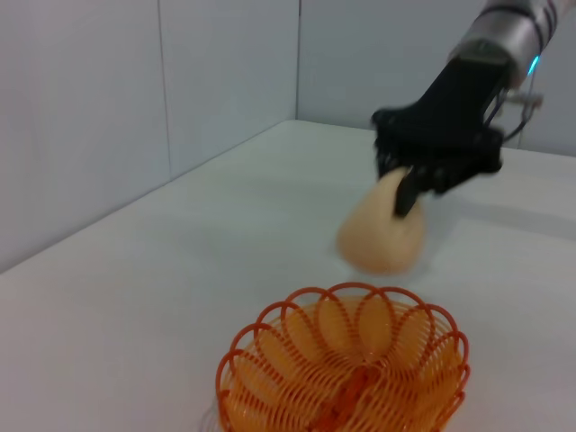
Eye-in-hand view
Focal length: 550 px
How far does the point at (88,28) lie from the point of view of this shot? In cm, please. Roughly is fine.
55 centimetres

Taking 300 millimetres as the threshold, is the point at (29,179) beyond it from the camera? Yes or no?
Yes

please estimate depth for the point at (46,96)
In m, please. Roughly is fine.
0.52 metres

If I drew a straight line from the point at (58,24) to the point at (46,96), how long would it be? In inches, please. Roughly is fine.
3 inches

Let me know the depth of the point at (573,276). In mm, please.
541 millimetres

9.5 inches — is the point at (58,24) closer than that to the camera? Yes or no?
No

